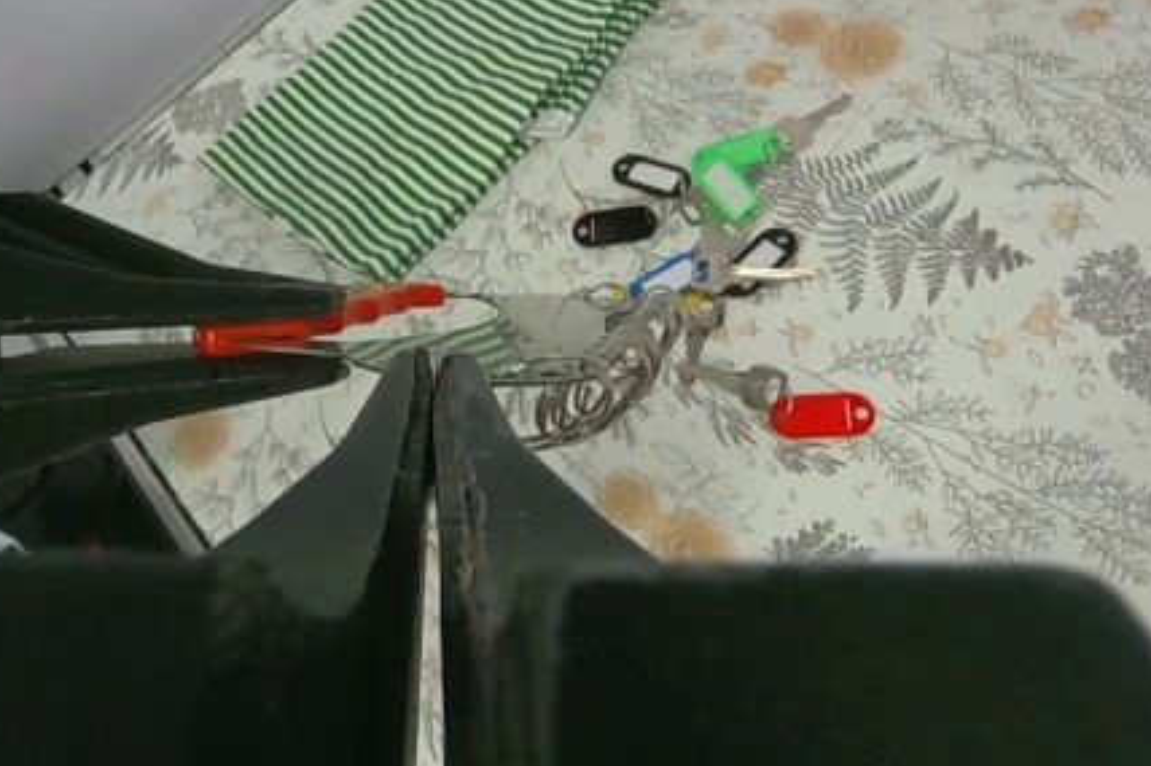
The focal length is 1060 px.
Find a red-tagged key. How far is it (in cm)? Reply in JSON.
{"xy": [800, 415], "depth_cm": 51.0}
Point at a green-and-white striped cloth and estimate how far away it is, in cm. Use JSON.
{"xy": [496, 38], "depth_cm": 69.4}
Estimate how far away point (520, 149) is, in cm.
65.0
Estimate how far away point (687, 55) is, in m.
0.65
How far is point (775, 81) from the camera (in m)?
0.62
